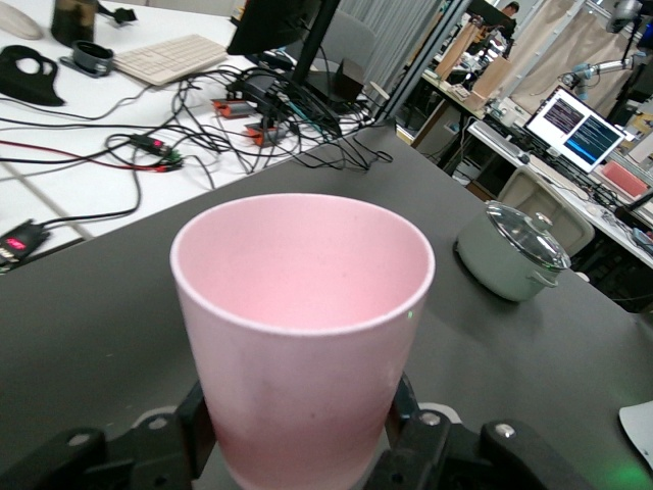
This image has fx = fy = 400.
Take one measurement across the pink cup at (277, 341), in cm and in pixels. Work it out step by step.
Physical span ≈ 5.6 cm
Edges: (190, 341), (411, 341)
Span in pixels = 411 - 190 = 221 px
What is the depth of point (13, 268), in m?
0.452
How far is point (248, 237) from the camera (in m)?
0.131
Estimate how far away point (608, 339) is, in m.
1.127
